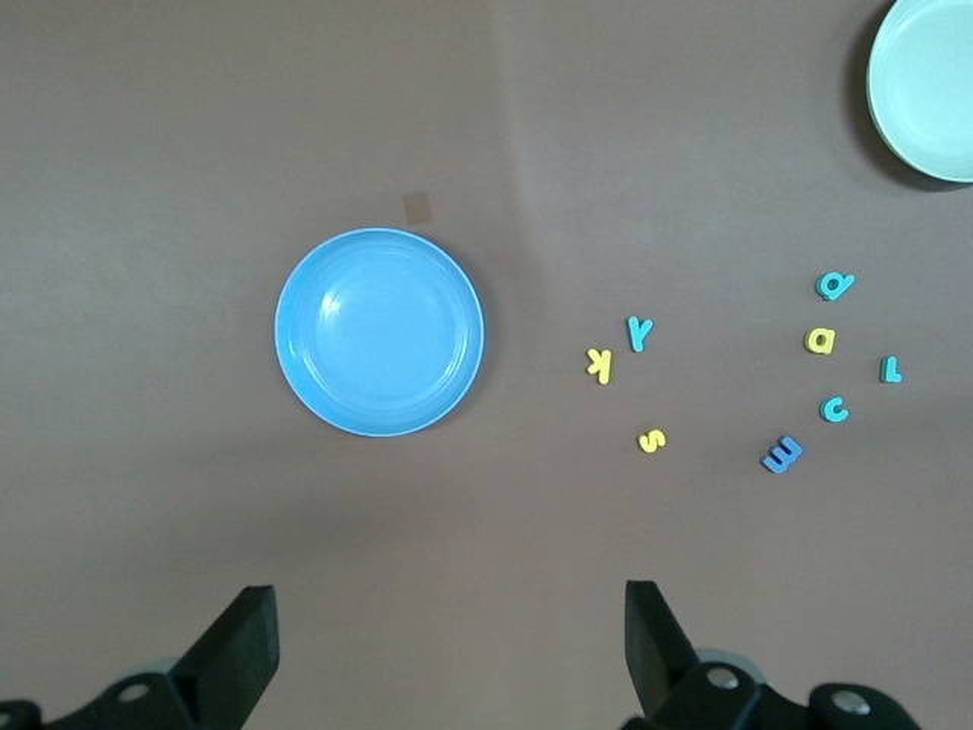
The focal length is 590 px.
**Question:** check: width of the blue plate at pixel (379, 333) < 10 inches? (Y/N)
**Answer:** Y

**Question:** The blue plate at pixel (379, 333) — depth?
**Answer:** 22.7 inches

